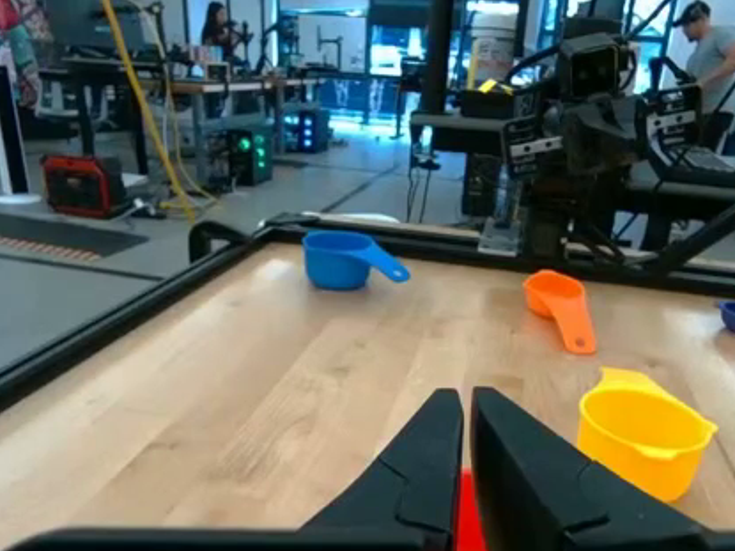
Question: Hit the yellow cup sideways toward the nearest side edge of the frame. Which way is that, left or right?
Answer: Right

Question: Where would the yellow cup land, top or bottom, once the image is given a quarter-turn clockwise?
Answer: Bottom

